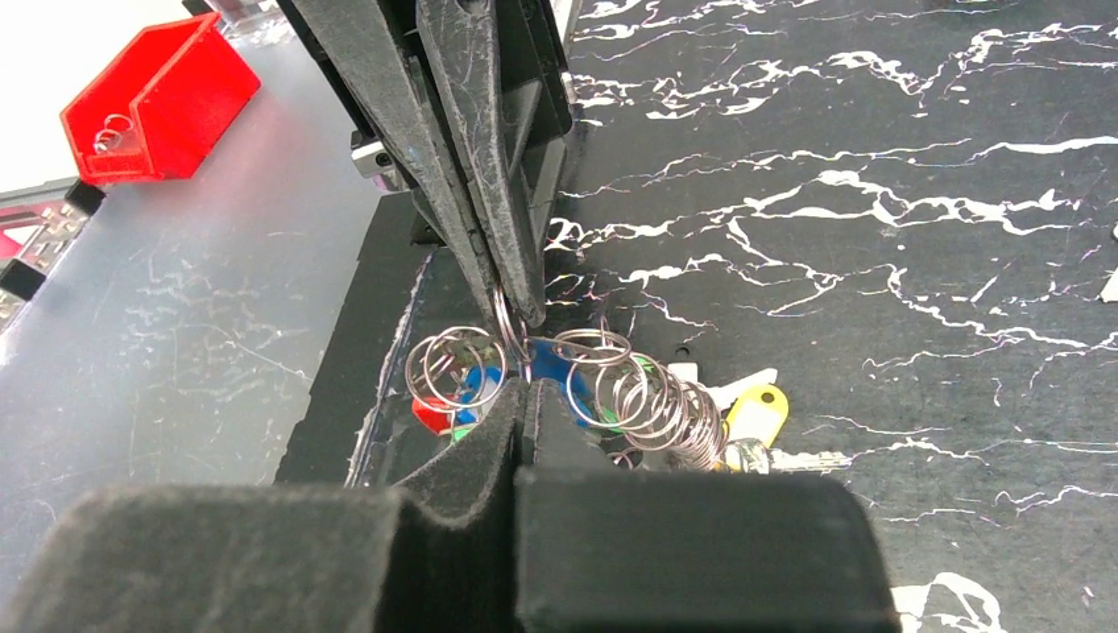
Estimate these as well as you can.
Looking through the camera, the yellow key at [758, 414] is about 25.9 cm away.
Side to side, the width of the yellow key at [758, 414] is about 2.2 cm.
